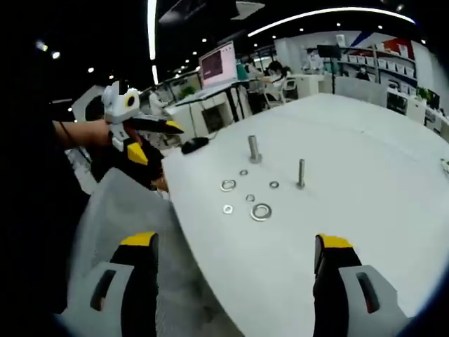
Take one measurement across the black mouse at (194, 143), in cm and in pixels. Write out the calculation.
Physical size ≈ 10.1 cm
Opposite edges: (181, 150), (207, 137)
Size in pixels = √((207 − 181)² + (150 − 137)²) = 29 px
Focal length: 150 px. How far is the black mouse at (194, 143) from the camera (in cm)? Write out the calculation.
Distance = focal length × physical size ÷ size in pixels = 150 × 10.1 ÷ 29 = 52.2 cm
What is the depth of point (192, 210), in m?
0.282
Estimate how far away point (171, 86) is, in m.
3.040
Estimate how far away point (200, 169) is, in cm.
38.8
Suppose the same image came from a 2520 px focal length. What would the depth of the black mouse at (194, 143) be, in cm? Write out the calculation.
Distance = focal length × physical size ÷ size in pixels = 2520 × 10.1 ÷ 29 = 877.7 cm
